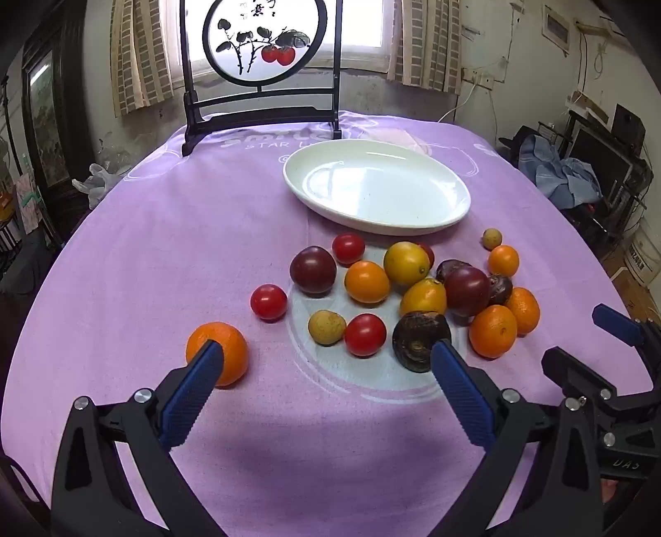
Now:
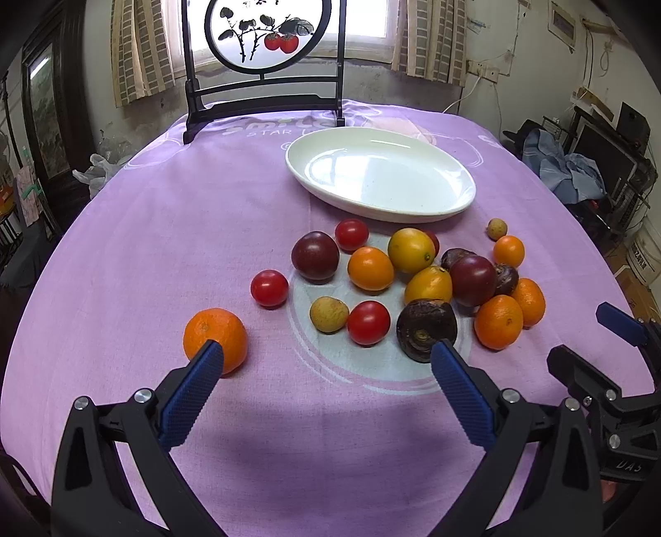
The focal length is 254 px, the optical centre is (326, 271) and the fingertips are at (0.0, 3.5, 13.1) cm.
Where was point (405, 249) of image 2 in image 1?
[400, 262]
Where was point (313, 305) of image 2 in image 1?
[312, 319]
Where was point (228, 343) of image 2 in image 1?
[229, 355]
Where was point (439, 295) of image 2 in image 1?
[434, 307]
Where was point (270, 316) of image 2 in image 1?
[270, 329]
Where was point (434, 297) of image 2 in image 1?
[429, 309]
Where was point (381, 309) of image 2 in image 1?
[378, 322]
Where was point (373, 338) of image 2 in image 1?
[370, 349]
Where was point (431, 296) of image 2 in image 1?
[425, 308]
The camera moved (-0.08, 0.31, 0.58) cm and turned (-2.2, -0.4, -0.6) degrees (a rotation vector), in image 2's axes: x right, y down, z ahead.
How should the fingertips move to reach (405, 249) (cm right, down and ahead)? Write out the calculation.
Match in image 1: (400, 262)
Lens distortion: small
Corrected for the turn = (400, 262) rotated by (2.2, 0.4, 0.6) degrees = (402, 253)
Shift in y = 253 - 249 = 4 px, too small to triangulate
Estimated depth: about 18.9 cm
Right of the camera = (x - centre x) * depth / focal length = (405 - 326) * 18.9 / 254 = 5.9 cm
Down from the camera = (y - centre y) * depth / focal length = (249 - 271) * 18.9 / 254 = -1.6 cm
Offset = (right, down, depth) - fingertips = (5.9, -1.6, 18.9) - (0.0, 3.5, 13.1) = (5.9, -5.1, 5.8) cm
Would closing now pinch that exact spot? no
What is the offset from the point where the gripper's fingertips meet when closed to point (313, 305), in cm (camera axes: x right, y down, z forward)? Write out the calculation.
Match in image 1: (312, 319)
Lens distortion: small
Corrected for the turn = (312, 319) rotated by (2.2, 0.4, 0.6) degrees = (313, 309)
Shift in y = 309 - 305 = 4 px, too small to triangulate
Estimated depth: about 17.6 cm
Right of the camera = (x - centre x) * depth / focal length = (313 - 326) * 17.6 / 254 = -0.9 cm
Down from the camera = (y - centre y) * depth / focal length = (305 - 271) * 17.6 / 254 = 2.4 cm
Offset = (right, down, depth) - fingertips = (-0.9, 2.4, 17.6) - (0.0, 3.5, 13.1) = (-0.9, -1.1, 4.5) cm
Would closing now pinch that exact spot? no
